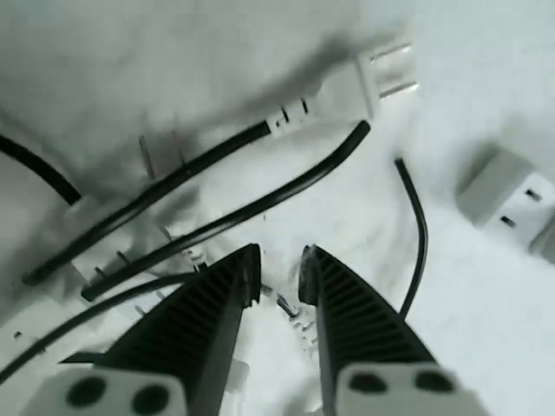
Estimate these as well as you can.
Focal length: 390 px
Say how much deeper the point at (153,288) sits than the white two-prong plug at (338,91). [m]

0.021

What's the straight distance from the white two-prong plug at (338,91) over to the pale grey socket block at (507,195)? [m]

0.069

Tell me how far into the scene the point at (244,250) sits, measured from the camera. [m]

0.131

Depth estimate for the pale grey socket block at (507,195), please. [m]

0.137

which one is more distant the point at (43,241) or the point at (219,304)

point at (43,241)

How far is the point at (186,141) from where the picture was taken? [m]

0.148

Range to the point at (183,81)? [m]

0.139

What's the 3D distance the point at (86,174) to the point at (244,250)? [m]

0.074

